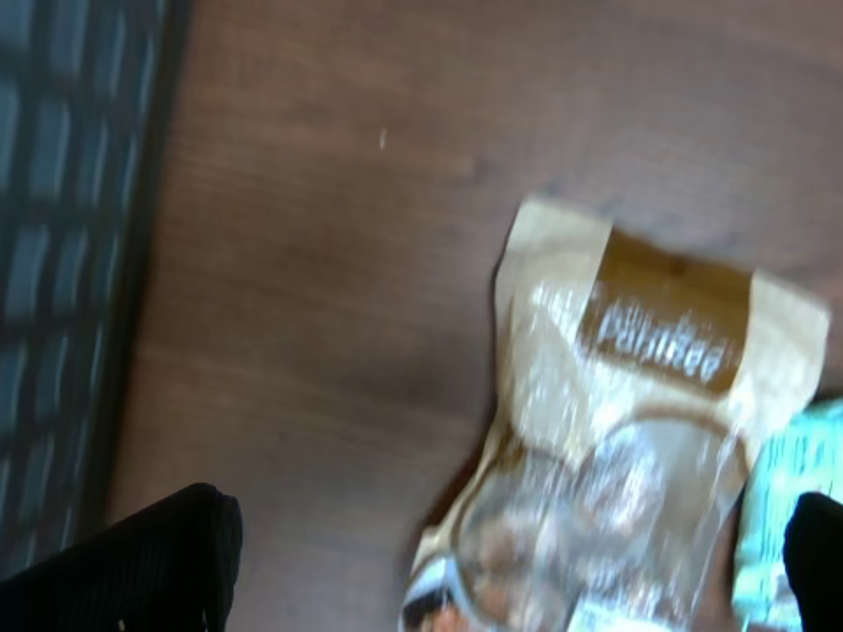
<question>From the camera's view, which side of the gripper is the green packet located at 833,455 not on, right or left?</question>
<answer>left</answer>
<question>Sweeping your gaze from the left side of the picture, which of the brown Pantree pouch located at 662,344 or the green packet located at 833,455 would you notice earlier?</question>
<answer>the brown Pantree pouch</answer>
